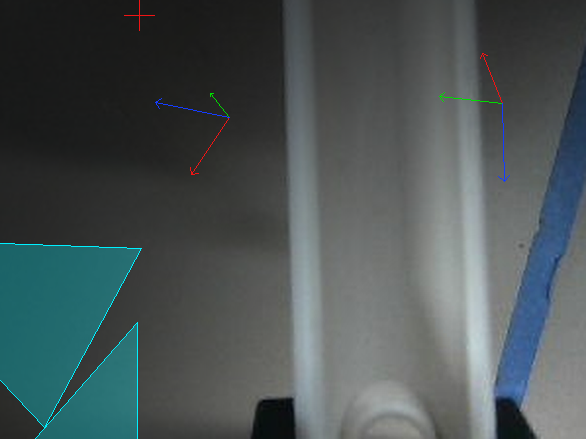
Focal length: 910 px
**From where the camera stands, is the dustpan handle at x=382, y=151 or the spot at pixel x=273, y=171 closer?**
the dustpan handle at x=382, y=151

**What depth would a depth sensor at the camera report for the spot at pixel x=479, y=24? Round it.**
~9 inches

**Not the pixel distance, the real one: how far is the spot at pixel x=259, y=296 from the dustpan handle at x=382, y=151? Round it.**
~5 inches

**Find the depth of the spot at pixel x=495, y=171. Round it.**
~10 inches

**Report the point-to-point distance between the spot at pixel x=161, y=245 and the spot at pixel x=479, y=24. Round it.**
~4 inches

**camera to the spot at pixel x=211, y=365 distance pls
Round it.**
~10 inches

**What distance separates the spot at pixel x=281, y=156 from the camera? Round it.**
~10 inches

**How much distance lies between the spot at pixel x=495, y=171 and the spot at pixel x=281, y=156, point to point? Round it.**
~2 inches

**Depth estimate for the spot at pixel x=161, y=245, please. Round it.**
~10 inches

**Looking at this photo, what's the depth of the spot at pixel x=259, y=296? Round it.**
~10 inches

